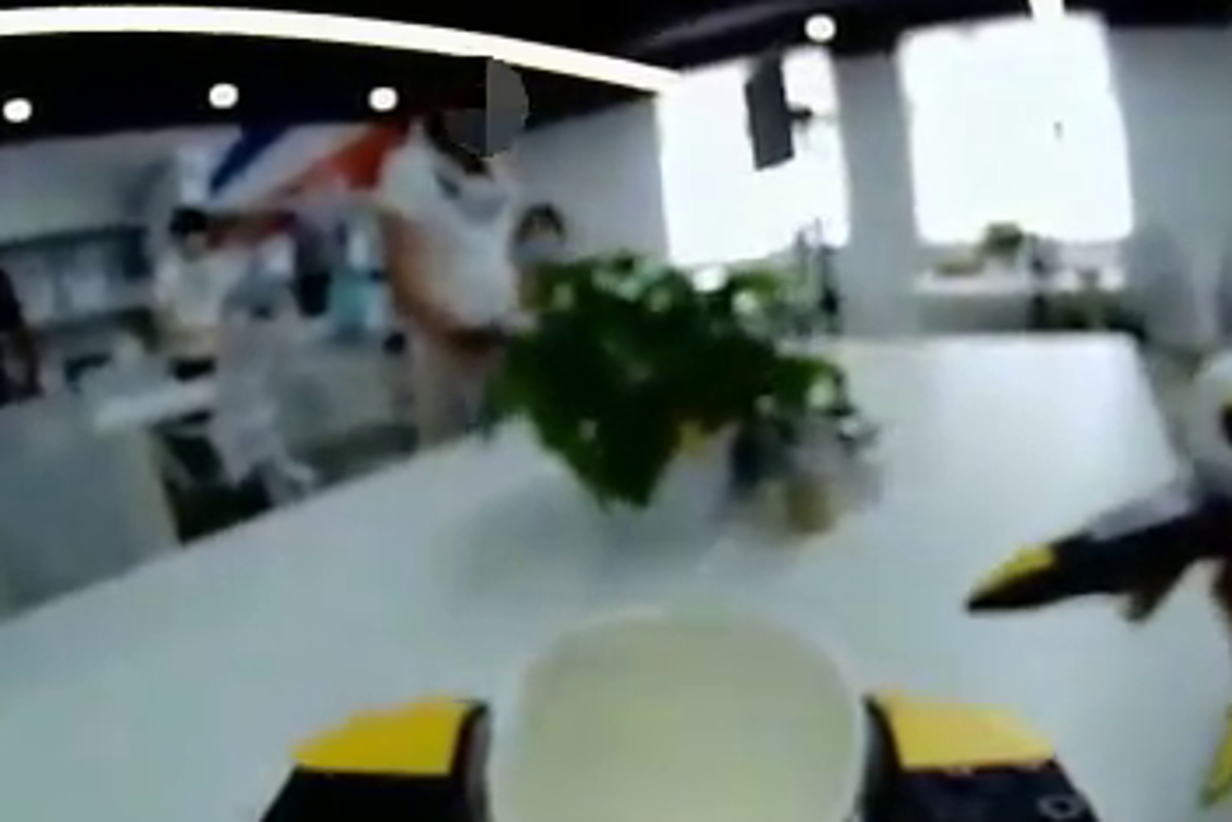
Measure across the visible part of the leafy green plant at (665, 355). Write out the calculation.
Physical size ≈ 33.1 cm
Edges: (524, 419), (792, 299)
Apparent size = sqrt((792 - 524)^2 + (419 - 299)^2) = 294 px
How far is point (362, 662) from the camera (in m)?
0.59
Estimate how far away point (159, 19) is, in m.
2.65
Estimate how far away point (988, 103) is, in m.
4.69
